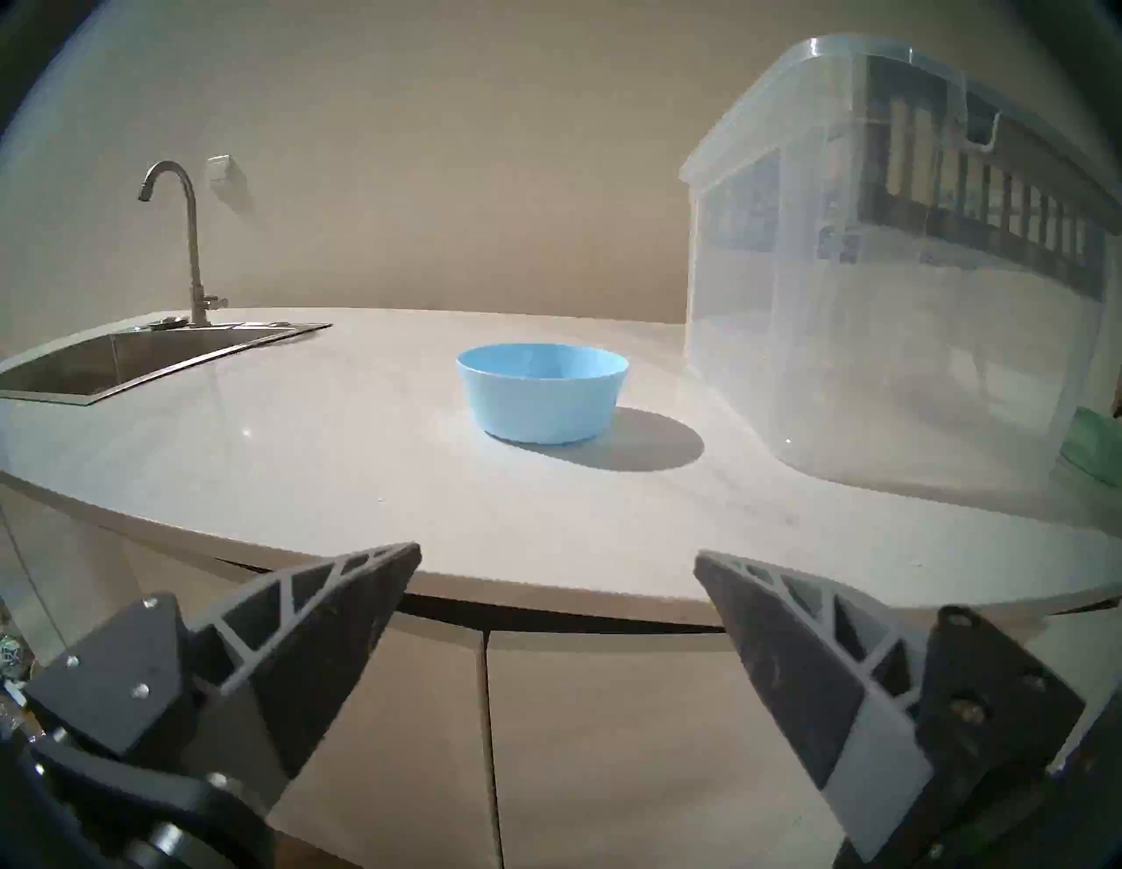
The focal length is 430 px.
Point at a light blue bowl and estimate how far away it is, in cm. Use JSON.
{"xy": [531, 393], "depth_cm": 24.6}
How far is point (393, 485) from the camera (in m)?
0.216
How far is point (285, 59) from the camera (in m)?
0.892
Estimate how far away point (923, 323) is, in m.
0.198
